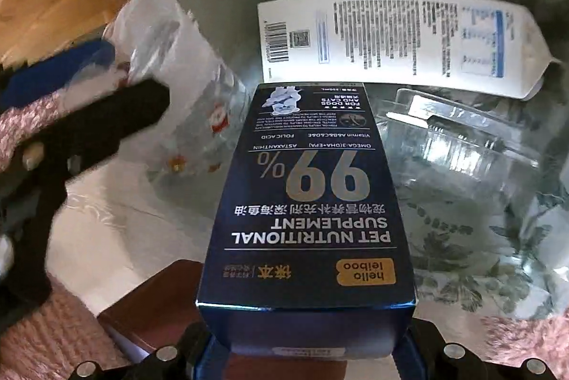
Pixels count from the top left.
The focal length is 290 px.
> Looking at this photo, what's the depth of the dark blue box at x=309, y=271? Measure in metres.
0.077 m.
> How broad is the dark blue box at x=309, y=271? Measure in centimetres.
5.7 cm.
